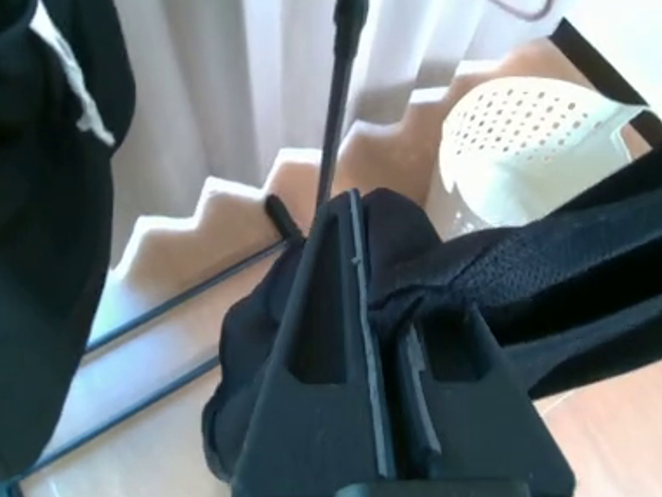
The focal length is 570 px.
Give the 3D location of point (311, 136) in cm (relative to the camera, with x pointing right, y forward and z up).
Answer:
(-4.8, 137.9, 27.4)

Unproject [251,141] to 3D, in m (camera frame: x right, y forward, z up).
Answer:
(-0.167, 1.179, 0.223)

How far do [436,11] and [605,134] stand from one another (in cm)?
45.0

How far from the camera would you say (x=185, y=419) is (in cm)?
121.4

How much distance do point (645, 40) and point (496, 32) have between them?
0.373m

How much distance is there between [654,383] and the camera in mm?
1321

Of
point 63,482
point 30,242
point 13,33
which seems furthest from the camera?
point 63,482

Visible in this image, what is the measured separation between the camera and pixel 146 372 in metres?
1.243

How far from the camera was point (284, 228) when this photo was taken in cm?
136.8

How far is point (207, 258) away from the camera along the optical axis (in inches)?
53.23

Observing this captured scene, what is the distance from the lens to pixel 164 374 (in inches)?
48.98

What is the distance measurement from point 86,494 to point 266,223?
2.306ft

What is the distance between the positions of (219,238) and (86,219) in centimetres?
84.0

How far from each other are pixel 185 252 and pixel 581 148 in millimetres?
951

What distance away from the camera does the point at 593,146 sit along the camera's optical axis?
1.263 metres

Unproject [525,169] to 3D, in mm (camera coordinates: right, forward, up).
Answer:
(494, 1448, 202)

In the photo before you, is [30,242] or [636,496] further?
[636,496]

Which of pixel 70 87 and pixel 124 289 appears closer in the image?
pixel 70 87

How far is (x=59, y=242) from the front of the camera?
49.6 cm

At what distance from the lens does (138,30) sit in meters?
0.826

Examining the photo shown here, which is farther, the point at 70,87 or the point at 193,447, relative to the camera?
the point at 193,447

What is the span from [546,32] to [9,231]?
5.254 ft

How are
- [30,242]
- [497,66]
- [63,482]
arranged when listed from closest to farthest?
[30,242] < [63,482] < [497,66]
